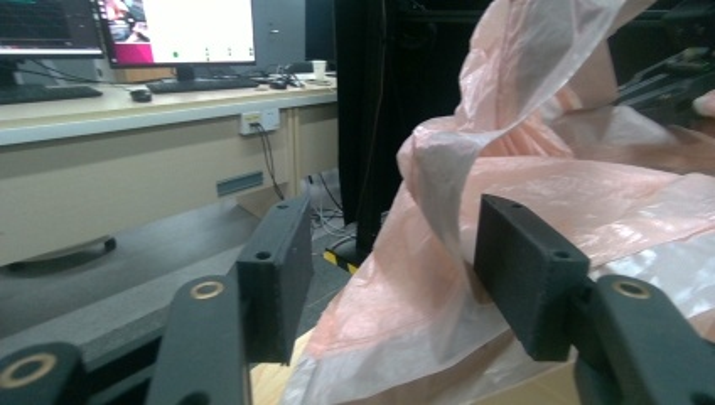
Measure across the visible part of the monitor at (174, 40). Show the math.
Physical size ≈ 59.8 cm
Opposite edges: (105, 40), (253, 40)
Apparent size = 253 - 105 = 148 px
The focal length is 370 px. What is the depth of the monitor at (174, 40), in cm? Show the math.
Depth = focal length * physical size / apparent size = 370 * 59.8 / 148 = 149.5 cm
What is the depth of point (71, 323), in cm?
129.4
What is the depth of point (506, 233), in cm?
9.0
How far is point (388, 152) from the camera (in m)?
1.619
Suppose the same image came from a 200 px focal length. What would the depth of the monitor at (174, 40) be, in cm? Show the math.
Depth = focal length * physical size / apparent size = 200 * 59.8 / 148 = 80.8 cm
